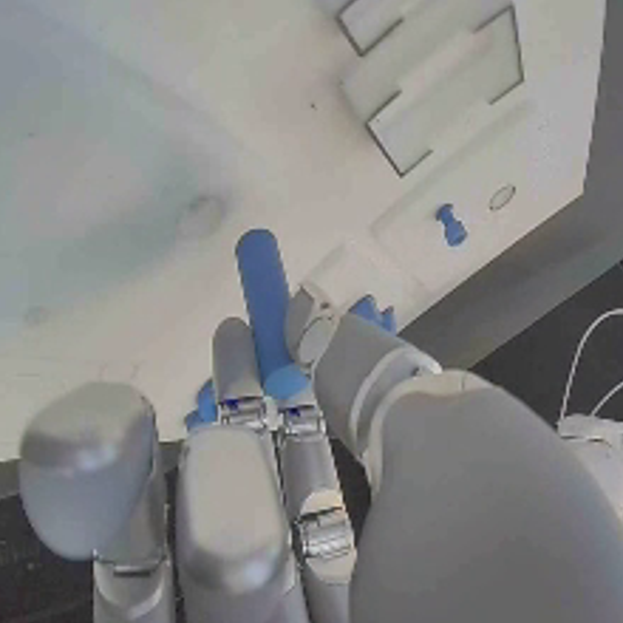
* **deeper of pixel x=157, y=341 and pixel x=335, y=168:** pixel x=157, y=341
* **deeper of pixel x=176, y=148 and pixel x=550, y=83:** pixel x=550, y=83
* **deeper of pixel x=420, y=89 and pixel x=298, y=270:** pixel x=298, y=270
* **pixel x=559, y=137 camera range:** 22.1 cm
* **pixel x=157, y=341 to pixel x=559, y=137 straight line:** 27.5 cm
